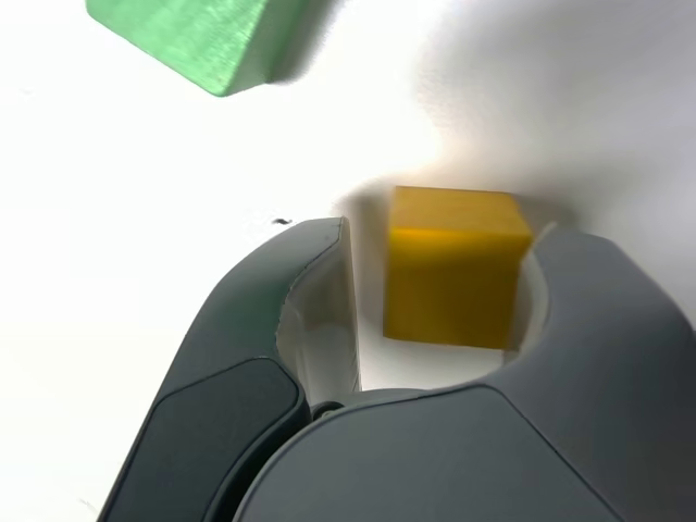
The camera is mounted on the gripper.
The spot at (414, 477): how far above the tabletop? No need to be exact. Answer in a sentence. The spot at (414, 477) is 12 centimetres above the tabletop.
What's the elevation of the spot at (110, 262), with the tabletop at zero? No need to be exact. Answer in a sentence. Relative to the tabletop, the height of the spot at (110, 262) is 0 centimetres.
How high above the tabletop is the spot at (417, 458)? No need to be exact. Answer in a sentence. Measured up from the tabletop, the spot at (417, 458) is at 12 centimetres.
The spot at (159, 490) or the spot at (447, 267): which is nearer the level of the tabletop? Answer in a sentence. Of the spot at (159, 490) and the spot at (447, 267), the spot at (447, 267) is lower.
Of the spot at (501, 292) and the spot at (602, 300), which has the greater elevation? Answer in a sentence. The one that's higher is the spot at (602, 300).
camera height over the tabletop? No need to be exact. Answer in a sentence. The lens's height over the tabletop is 15 centimetres.
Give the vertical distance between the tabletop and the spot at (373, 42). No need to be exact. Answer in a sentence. Relative to the tabletop, the height of the spot at (373, 42) is 0 centimetres.
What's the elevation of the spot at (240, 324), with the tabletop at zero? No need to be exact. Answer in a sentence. The spot at (240, 324) is 9 centimetres above the tabletop.
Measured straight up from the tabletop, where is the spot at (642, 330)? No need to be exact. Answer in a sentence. Relative to the tabletop, the height of the spot at (642, 330) is 9 centimetres.
